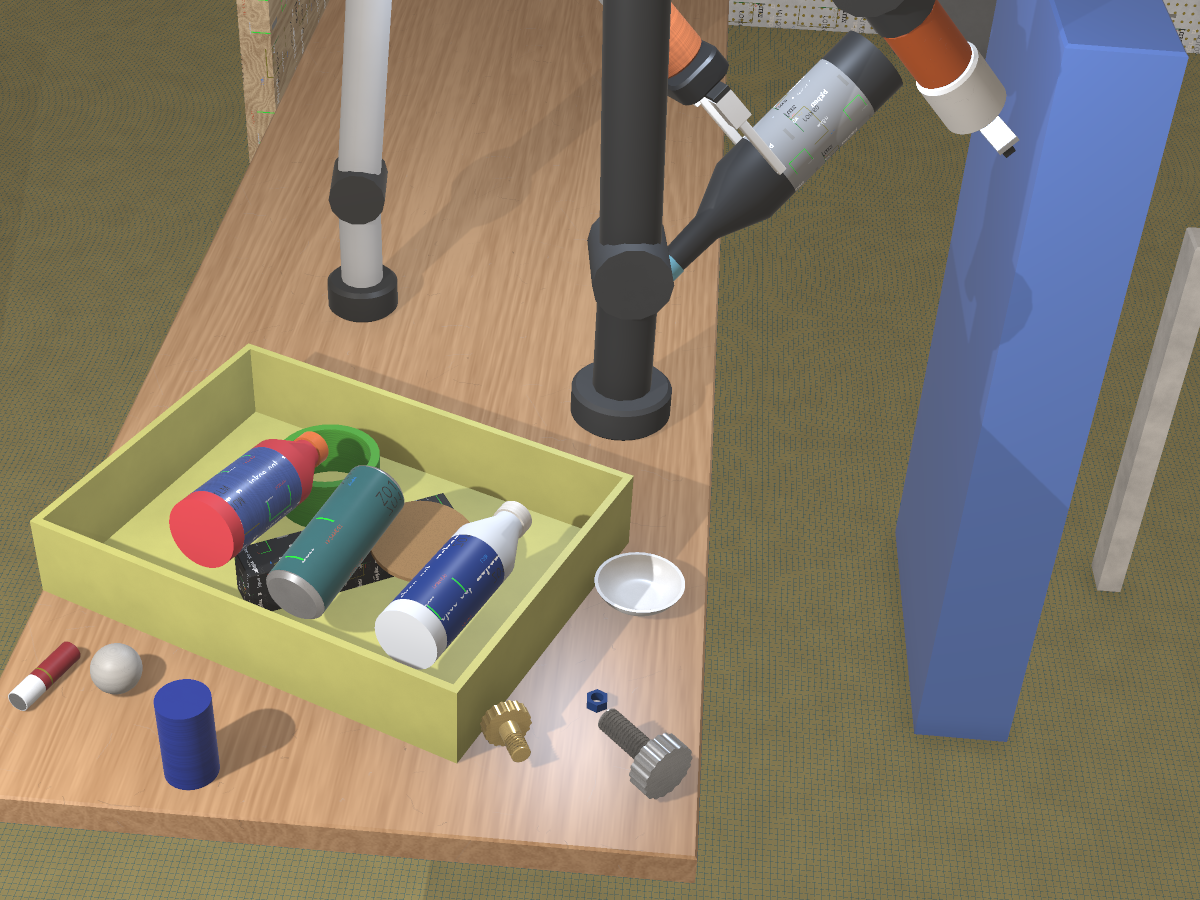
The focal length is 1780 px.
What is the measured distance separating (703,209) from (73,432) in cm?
175.0

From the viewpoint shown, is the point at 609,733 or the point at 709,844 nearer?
the point at 609,733

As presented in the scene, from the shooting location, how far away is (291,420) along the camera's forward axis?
66.14 inches

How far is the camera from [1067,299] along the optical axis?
219.2 cm

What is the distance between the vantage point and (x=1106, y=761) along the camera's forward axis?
264.2 cm

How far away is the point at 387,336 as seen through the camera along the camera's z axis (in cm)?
181.4

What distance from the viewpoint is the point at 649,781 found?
1.31 m

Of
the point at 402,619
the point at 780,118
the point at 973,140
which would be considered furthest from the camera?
the point at 973,140

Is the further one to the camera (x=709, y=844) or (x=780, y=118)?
(x=709, y=844)

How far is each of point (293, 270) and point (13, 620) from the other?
1.14m

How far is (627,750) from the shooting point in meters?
1.34

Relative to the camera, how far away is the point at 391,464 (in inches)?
64.62

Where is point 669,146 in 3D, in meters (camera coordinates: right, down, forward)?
(0.085, -0.371, 2.173)

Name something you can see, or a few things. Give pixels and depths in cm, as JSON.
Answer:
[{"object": "bowl", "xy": [639, 583], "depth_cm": 152.4}]

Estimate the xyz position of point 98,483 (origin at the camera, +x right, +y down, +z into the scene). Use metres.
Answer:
(-0.423, 0.028, 1.501)

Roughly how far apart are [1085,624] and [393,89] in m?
1.43

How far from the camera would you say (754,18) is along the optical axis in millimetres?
4683

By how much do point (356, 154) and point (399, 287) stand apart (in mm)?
199
